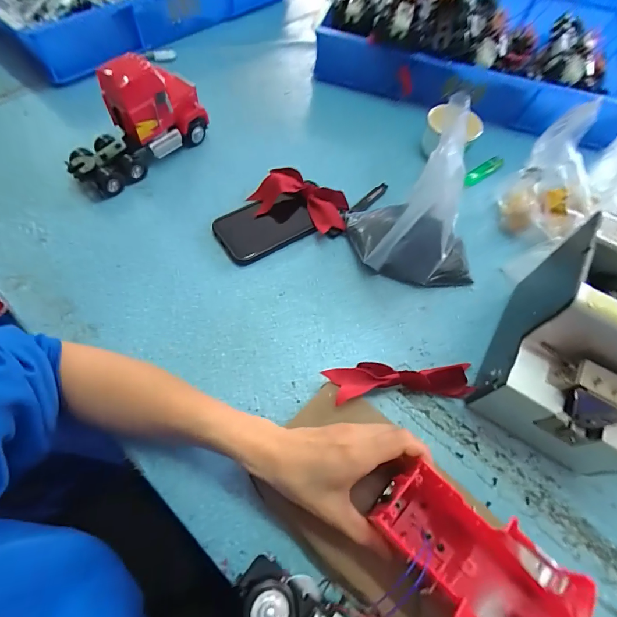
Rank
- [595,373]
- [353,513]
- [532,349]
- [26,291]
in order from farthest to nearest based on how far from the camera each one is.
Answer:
1. [26,291]
2. [532,349]
3. [595,373]
4. [353,513]

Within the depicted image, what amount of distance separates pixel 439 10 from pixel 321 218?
0.436 m

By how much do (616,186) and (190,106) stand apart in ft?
1.909

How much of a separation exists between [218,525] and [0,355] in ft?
0.717

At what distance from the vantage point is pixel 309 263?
448 millimetres

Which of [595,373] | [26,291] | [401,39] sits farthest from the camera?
[401,39]

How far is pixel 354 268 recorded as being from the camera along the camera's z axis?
453mm

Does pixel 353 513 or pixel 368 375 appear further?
pixel 368 375

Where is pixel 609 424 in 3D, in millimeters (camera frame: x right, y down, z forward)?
(250, 96, 294)

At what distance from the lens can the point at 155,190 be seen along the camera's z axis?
48.9 centimetres

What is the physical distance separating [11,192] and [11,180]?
2.8cm

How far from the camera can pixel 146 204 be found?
48.1 cm

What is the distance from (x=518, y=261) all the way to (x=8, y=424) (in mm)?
549

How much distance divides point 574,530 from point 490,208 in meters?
0.405

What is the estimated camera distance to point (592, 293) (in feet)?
0.923

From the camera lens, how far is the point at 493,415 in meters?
0.367

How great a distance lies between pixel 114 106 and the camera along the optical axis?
0.426 meters

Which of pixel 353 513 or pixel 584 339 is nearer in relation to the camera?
pixel 353 513

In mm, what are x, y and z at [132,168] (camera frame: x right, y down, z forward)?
(-232, -185, 466)

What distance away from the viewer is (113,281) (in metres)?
0.421

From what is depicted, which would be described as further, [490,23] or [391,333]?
[490,23]

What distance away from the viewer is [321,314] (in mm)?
420

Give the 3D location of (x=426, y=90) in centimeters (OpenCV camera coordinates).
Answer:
(19.9, -36.6, 59.4)
